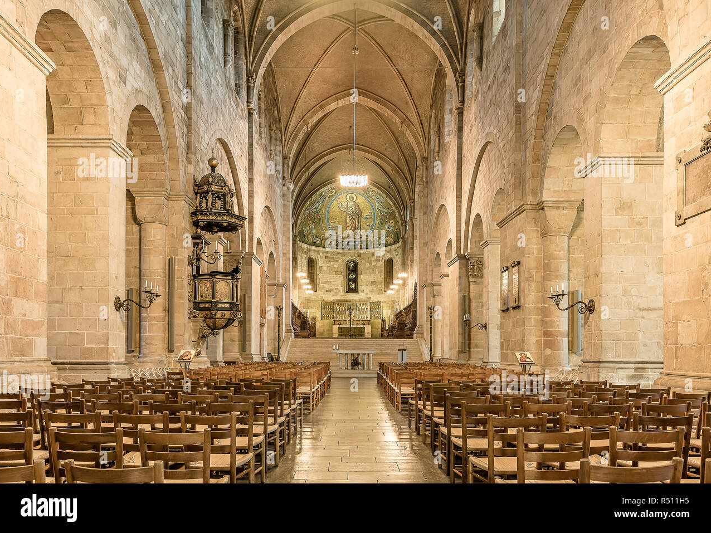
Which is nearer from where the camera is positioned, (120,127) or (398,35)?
(120,127)

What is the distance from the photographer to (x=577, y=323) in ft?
38.9

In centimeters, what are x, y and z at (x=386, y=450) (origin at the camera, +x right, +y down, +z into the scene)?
(36, 210, 688)

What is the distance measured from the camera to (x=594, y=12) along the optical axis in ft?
33.5

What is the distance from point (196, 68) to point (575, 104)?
8.92 m

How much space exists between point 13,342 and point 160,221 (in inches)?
263

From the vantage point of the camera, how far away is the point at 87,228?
386 inches

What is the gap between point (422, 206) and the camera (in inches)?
1216

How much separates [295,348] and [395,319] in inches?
452

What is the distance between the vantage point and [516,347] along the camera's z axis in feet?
44.5

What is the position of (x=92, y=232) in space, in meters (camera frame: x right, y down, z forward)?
(-4.27, -0.55, 9.79)

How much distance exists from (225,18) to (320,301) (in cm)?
2569

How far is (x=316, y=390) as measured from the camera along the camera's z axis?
40.5 ft

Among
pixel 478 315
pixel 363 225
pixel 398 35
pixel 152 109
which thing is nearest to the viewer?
pixel 152 109

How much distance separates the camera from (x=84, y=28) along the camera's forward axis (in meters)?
9.05

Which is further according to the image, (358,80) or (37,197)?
(358,80)

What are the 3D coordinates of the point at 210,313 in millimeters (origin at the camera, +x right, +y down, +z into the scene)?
(-3131, 1010, 13013)

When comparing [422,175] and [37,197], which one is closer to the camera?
[37,197]

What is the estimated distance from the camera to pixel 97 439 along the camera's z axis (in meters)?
3.38

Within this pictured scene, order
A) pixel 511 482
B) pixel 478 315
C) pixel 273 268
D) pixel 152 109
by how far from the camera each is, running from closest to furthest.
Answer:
1. pixel 511 482
2. pixel 152 109
3. pixel 478 315
4. pixel 273 268

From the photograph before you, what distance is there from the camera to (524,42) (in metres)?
13.8

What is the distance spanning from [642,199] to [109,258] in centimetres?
864
